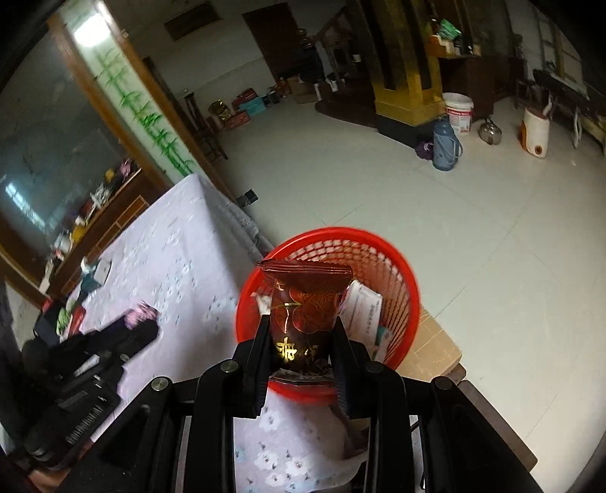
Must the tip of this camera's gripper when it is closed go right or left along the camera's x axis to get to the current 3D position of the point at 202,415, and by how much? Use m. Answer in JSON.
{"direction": "left", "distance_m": 0.029}

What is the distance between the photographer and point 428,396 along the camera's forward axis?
6.1 centimetres

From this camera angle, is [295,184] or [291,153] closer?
[295,184]

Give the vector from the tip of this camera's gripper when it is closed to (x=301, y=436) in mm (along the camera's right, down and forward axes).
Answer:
(1, 141, 59)

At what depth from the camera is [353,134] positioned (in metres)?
1.965

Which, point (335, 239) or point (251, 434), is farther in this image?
point (335, 239)

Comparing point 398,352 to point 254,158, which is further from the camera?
point 254,158

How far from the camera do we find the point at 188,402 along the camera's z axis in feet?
0.204

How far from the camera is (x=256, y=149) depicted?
2.474 m

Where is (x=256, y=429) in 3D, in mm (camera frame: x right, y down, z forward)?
(-45, 179, 197)

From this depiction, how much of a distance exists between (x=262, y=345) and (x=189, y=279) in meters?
0.338

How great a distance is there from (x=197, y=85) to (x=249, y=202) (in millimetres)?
3367

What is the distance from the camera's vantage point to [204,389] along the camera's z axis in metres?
0.064

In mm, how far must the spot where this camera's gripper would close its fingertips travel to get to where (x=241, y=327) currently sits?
153

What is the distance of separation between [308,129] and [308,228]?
1.580 m

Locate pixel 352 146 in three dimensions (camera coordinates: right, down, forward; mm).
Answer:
(472, -1003, 1826)

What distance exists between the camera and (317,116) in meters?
2.525

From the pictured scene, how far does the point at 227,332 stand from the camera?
0.934ft

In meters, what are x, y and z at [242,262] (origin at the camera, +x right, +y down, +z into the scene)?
(-0.112, 0.002, 0.452)

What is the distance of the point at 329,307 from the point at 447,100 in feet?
7.114

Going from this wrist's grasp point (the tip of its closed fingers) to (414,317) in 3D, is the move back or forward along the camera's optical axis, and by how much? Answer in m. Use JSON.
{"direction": "forward", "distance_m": 0.066}

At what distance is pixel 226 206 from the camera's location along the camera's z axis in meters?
0.770

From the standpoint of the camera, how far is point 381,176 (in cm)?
147.4

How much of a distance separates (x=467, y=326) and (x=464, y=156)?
1.318m

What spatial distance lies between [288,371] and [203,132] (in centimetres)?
351.6

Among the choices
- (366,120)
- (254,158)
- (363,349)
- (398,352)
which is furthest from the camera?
(254,158)

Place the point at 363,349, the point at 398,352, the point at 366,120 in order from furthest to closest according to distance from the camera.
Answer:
the point at 366,120 > the point at 398,352 > the point at 363,349
